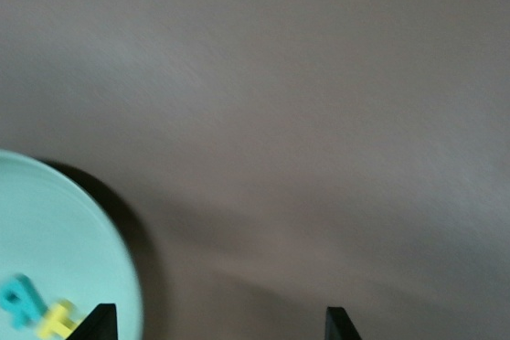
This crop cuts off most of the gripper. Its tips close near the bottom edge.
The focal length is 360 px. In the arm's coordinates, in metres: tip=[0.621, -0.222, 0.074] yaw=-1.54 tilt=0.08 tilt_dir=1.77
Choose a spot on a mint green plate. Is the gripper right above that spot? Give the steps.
Mint green plate: pixel (20, 218)
Spot straight below the gripper: (238, 268)
Offset right in the image: about -0.155 m
Offset up in the image: about 0.036 m
Image right, in the arm's axes = (cos(yaw), sin(yaw)) = (cos(-1.54), sin(-1.54)) = (0.031, -1.000)
Image up, in the arm's axes = (-sin(yaw), cos(yaw)) = (1.000, 0.031)
Move = offset right * image right + offset up * image up = -0.155 * (0.031, -1.000) + 0.036 * (1.000, 0.031) = (0.031, 0.156) m
Goal = tip + move = (0.621, -0.222) + (0.031, 0.156) = (0.652, -0.066) m
Distance to move = sqrt(0.031^2 + 0.156^2) = 0.159 m
Lined up (within 0.02 m)? 0.159 >= 0.02, so no
